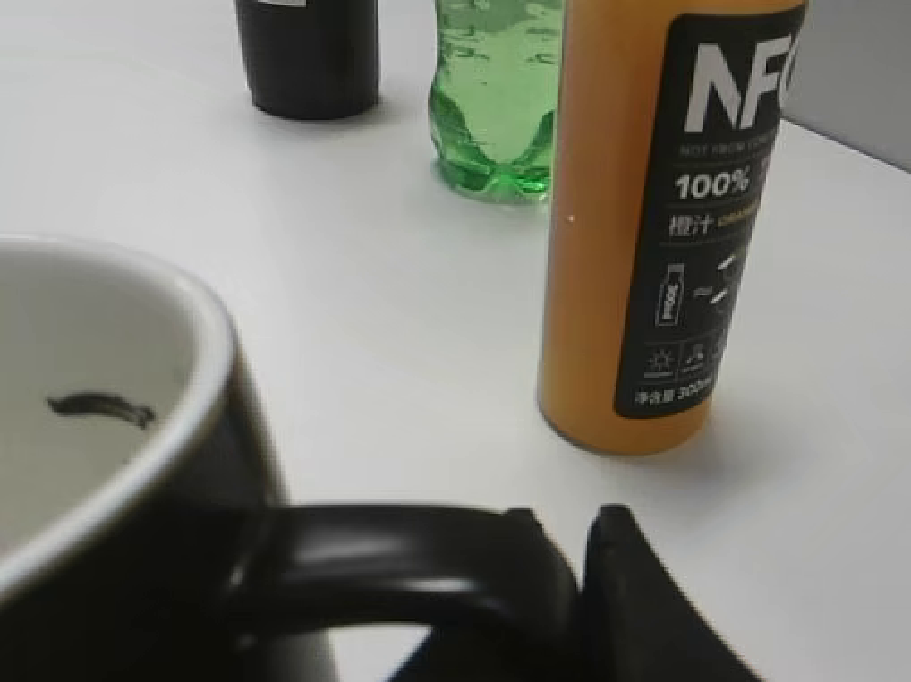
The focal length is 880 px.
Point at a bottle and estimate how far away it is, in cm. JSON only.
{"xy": [673, 85], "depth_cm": 18.8}
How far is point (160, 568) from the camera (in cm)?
7.3
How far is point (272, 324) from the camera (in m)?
0.30
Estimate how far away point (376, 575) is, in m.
0.08
